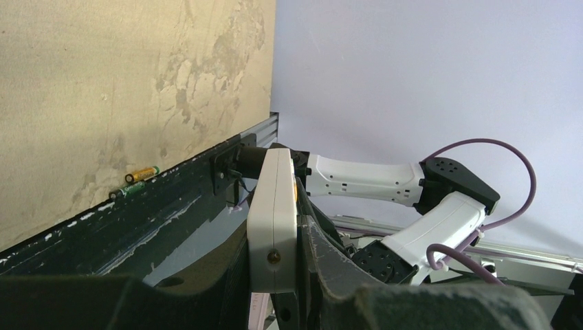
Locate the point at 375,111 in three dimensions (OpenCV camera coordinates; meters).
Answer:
(0.208, -0.146, 0.770)

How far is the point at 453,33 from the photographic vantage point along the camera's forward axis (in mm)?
676

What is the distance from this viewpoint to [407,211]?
2.796ft

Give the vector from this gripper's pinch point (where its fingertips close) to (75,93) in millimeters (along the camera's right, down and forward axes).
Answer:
(-170, -84, 88)

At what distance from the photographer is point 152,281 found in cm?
36.5

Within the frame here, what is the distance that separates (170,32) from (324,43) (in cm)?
48.4

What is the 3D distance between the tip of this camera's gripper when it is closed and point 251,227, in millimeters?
44

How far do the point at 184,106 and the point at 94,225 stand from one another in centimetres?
18.5

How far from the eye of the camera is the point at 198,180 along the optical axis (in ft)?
1.48

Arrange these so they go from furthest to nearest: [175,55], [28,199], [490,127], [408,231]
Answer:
[490,127], [408,231], [175,55], [28,199]

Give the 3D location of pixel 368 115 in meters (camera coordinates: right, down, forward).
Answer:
(0.192, -0.136, 0.778)

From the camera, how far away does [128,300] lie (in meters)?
0.03

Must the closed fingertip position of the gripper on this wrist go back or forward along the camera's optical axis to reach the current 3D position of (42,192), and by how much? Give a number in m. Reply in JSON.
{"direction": "forward", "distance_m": 0.074}

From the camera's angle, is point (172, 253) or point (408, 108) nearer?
point (172, 253)

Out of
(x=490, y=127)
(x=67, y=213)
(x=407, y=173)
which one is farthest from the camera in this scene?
(x=490, y=127)

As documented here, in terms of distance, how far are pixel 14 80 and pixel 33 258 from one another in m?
0.13

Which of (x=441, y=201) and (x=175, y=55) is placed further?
(x=441, y=201)

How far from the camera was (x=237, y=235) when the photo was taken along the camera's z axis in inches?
4.25

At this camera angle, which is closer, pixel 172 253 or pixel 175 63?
pixel 175 63

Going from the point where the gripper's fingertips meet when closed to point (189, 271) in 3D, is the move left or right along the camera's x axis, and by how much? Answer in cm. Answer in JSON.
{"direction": "left", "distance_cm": 2.0}

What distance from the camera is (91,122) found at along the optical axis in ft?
0.83

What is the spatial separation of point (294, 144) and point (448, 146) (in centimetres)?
39.7

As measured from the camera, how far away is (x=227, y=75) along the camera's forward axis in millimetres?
501

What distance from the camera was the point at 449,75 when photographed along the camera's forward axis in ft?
2.31

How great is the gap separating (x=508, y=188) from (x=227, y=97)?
0.74m

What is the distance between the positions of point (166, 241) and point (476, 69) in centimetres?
74.5

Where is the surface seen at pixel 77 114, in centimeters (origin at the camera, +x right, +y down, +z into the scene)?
(-18.0, -4.4, 24.0)
